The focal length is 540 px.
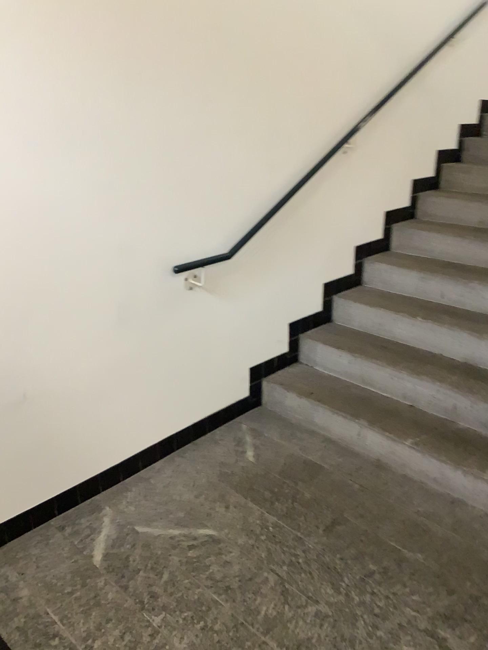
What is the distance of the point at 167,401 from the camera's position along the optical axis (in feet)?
7.98

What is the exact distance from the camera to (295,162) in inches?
104

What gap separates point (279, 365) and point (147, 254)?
1098mm

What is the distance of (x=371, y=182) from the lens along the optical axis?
126 inches

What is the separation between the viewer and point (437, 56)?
3383 millimetres

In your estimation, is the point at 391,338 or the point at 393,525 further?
the point at 391,338

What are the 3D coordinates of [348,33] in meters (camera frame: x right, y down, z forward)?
(0.52, -1.41, 2.69)

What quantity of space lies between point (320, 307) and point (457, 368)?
85 centimetres

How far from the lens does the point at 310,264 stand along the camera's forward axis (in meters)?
2.96

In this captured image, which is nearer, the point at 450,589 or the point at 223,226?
the point at 450,589

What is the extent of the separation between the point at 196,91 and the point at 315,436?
1630 millimetres

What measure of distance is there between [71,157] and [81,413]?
95 centimetres

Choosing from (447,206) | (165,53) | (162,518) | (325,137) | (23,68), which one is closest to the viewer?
(23,68)

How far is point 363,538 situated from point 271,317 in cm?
120

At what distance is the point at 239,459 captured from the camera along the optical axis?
2.45m

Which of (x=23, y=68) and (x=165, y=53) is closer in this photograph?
(x=23, y=68)

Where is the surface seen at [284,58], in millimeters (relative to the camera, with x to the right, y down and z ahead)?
(186, -1157, 2418)

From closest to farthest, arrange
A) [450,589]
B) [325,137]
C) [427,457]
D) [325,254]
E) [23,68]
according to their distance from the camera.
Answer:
1. [23,68]
2. [450,589]
3. [427,457]
4. [325,137]
5. [325,254]

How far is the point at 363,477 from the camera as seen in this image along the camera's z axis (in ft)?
7.60

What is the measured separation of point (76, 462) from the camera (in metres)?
2.13

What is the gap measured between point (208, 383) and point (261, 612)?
1.11 meters

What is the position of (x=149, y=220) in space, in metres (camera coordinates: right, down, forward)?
(-0.36, -0.38, 2.11)

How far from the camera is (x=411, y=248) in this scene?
3303 millimetres
